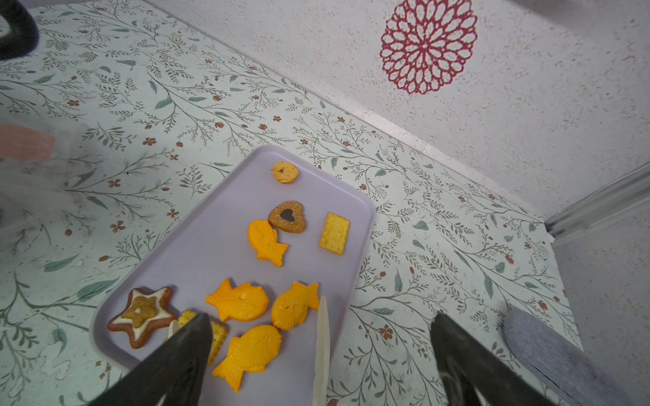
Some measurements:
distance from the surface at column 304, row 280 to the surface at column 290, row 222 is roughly 75 mm
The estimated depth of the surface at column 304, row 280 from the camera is 286 mm.
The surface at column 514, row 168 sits 512 mm from the camera.
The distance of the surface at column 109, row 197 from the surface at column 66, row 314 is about 125 mm.
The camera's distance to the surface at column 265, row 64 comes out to 594 mm.
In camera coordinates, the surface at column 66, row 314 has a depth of 211 mm.
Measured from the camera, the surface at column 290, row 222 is 316 mm away.
